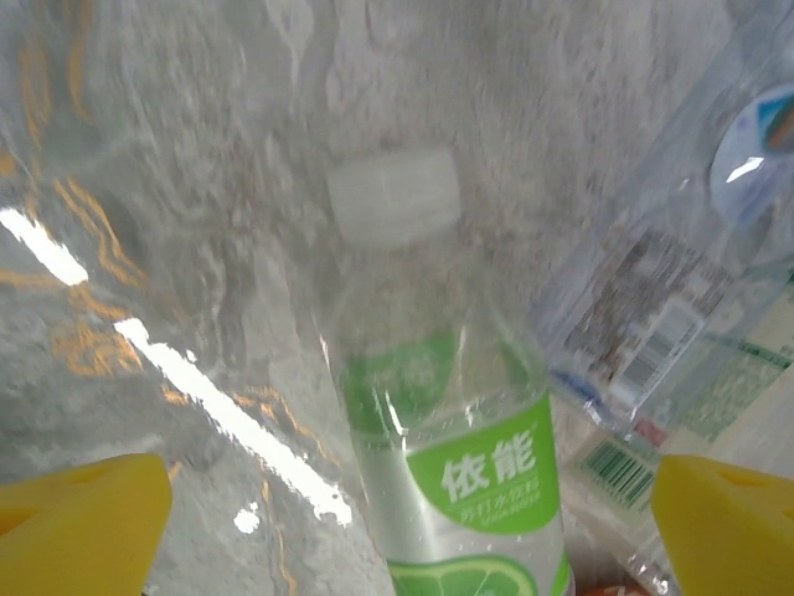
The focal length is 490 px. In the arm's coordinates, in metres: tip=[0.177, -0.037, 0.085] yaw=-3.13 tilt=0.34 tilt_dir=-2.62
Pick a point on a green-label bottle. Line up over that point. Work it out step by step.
Green-label bottle: pixel (479, 486)
Going straight down, the gripper lands at: (377, 417)
Error right in the picture ≈ 0.025 m
Error up in the picture ≈ -0.020 m
Picture right, in the arm's axes = (cos(yaw), sin(yaw)) = (cos(-3.13), sin(-3.13)) = (-1.000, -0.012)
Picture up, in the arm's axes = (-sin(yaw), cos(yaw)) = (0.012, -1.000)
Move = error right × picture right + error up × picture up = 0.025 × (-1.000, -0.012) + (-0.020) × (0.012, -1.000) = (-0.025, 0.020) m
Target = tip + move = (0.177, -0.037) + (-0.025, 0.020) = (0.152, -0.017) m
Length of the move = √((-0.025)² + 0.020²) = 0.032 m
Lined up before moving (within 0.02 m)? 0.032 ≥ 0.02, so no
